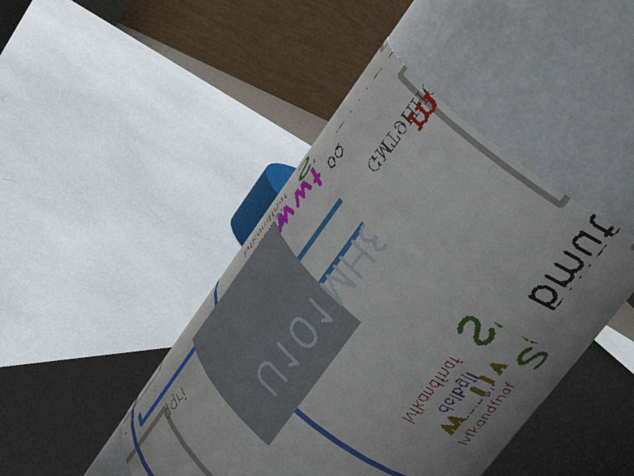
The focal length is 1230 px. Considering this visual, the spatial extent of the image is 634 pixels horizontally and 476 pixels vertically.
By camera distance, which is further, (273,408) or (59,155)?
(59,155)

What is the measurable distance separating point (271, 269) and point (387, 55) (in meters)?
0.034

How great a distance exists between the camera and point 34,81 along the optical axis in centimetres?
36.6

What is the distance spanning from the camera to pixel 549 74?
5.94 inches

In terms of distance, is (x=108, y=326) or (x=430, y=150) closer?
(x=430, y=150)

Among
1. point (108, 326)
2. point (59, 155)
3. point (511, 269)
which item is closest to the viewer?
point (511, 269)

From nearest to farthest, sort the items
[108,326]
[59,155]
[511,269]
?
[511,269] → [108,326] → [59,155]

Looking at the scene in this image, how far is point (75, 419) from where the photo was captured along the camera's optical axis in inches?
8.46

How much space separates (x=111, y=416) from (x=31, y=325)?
0.035 meters

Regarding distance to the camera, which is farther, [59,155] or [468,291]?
[59,155]

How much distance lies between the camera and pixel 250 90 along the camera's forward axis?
3.448 meters

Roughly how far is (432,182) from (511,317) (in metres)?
0.021

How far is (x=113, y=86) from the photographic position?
406 mm

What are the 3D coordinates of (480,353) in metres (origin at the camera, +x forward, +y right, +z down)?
(0.162, 0.022, 0.015)

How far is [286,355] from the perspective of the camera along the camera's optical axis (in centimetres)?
16.7

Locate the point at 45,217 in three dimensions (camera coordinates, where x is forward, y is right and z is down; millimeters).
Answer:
(292, -64, -5)

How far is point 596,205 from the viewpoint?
155 mm

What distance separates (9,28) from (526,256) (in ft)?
0.230

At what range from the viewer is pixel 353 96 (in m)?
0.173

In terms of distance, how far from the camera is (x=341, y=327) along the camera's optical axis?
164mm

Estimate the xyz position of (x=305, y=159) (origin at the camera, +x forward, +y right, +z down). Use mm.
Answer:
(179, -2, -11)

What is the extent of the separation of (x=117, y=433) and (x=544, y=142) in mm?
83

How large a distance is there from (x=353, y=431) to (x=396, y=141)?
0.129ft
